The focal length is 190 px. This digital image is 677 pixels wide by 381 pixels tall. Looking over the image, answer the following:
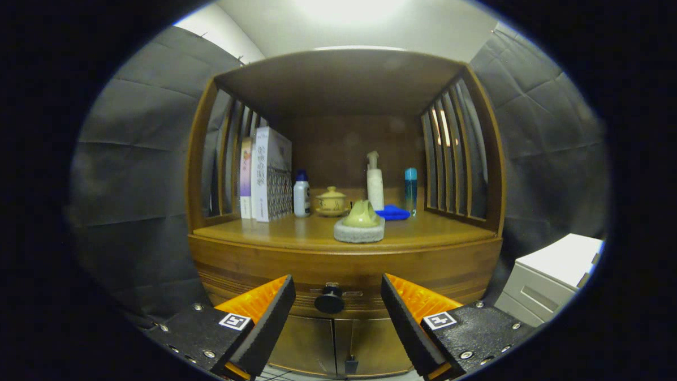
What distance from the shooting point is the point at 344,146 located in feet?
1.89

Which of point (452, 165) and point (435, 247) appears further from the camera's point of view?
point (452, 165)

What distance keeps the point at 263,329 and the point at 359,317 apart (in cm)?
21.6

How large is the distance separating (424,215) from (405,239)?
0.23 m

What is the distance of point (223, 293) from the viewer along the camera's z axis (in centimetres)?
23.5

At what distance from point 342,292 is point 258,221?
0.871ft

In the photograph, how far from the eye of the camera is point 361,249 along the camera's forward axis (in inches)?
8.95

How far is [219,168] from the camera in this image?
352mm

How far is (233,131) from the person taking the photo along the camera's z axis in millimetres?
385

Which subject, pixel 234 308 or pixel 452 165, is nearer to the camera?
pixel 234 308

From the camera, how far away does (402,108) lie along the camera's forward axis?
1.621 ft

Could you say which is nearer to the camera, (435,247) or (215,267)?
(435,247)

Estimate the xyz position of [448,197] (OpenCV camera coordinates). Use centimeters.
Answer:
(27.1, 1.6, 40.1)

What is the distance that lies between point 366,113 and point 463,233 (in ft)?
1.62

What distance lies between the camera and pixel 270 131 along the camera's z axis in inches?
15.43

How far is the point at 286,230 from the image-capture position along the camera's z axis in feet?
1.04

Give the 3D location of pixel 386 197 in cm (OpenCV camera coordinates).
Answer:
(14.8, 2.5, 56.5)

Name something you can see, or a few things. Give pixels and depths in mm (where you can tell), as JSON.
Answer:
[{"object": "white cabinet", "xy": [553, 274]}, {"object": "drawer", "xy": [344, 272], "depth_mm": 219}, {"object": "folded blue cloth", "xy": [393, 213], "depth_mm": 406}, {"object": "wooden top shelf", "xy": [338, 81], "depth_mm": 361}, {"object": "yellowish lidded cup", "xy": [332, 201], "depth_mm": 457}, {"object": "wooden countertop", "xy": [434, 237], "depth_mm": 240}]
